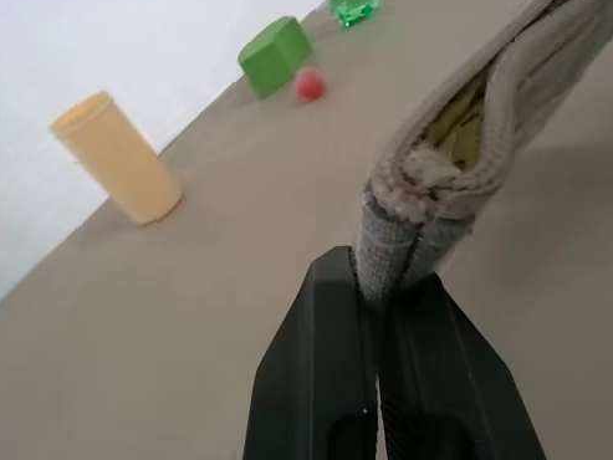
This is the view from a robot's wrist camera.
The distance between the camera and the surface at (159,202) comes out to 47cm.
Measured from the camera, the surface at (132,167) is 45cm away.
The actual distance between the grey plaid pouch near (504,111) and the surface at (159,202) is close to 43cm.
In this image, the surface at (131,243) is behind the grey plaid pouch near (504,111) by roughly 39cm.
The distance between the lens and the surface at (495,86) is 7cm.
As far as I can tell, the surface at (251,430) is 6cm from the camera.
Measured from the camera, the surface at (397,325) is 7cm away.
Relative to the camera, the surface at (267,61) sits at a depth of 57cm.
